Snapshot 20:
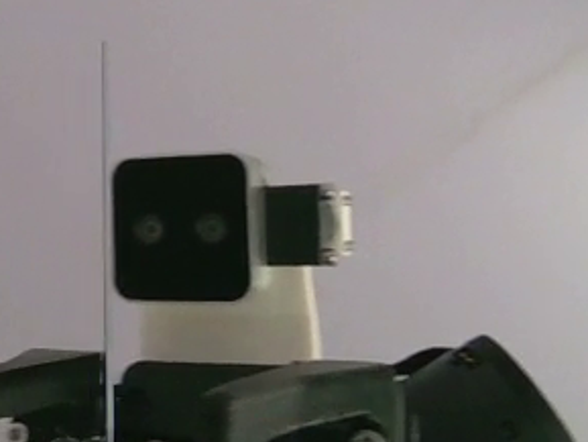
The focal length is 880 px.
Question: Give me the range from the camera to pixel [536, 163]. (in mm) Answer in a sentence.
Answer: I'd estimate 743 mm.

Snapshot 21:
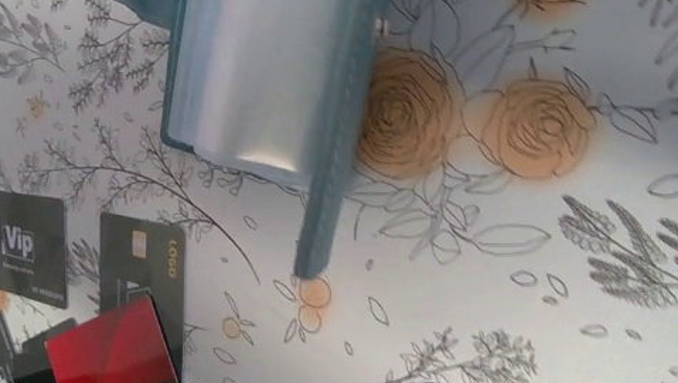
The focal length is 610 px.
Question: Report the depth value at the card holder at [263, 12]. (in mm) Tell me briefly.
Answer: About 190 mm.

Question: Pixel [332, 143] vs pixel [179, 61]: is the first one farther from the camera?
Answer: No

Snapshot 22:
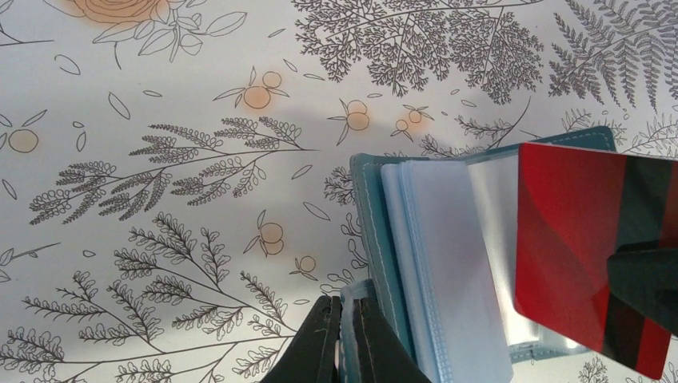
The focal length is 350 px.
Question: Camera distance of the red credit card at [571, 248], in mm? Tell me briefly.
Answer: Maybe 134 mm.

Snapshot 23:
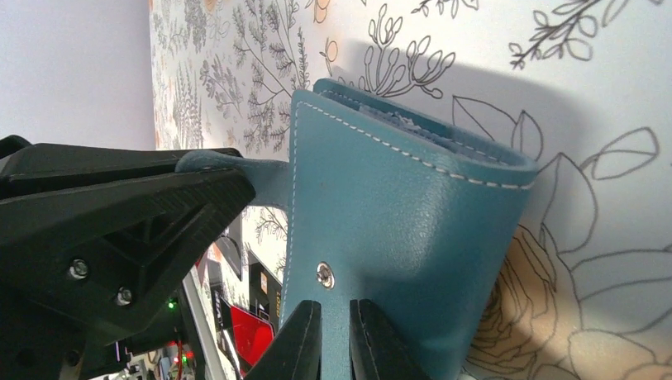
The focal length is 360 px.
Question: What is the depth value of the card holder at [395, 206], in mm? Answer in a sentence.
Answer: I'd estimate 77 mm.

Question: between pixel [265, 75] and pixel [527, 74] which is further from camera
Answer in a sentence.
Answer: I'd go with pixel [265, 75].

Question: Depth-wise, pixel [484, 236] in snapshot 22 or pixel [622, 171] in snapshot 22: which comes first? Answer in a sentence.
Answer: I'd say pixel [622, 171] in snapshot 22.

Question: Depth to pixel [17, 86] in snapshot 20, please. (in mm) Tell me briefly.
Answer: 752 mm from the camera.

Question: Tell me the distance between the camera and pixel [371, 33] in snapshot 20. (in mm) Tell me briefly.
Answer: Depth: 751 mm.

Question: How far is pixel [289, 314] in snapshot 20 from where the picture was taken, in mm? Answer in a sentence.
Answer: The depth is 244 mm.

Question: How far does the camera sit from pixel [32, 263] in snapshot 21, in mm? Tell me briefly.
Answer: Somewhere near 296 mm.

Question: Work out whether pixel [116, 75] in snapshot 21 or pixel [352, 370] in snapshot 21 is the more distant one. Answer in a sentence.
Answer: It would be pixel [116, 75] in snapshot 21.

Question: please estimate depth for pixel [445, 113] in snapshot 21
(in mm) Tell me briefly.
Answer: Approximately 177 mm.

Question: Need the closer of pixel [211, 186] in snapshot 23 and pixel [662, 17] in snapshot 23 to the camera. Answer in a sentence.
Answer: The closer one is pixel [662, 17] in snapshot 23.

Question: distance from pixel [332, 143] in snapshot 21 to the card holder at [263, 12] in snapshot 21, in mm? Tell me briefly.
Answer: roughly 48 mm

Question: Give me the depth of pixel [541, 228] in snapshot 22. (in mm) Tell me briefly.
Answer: 142 mm, roughly.

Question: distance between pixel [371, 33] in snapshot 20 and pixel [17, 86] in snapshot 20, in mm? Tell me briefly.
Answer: roughly 307 mm

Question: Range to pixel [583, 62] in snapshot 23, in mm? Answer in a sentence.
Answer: The depth is 60 mm.

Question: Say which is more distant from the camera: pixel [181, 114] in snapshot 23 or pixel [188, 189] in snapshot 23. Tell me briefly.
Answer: Pixel [181, 114] in snapshot 23, by depth.

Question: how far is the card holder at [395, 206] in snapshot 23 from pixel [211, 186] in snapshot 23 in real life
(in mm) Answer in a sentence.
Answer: I'd say 73 mm.

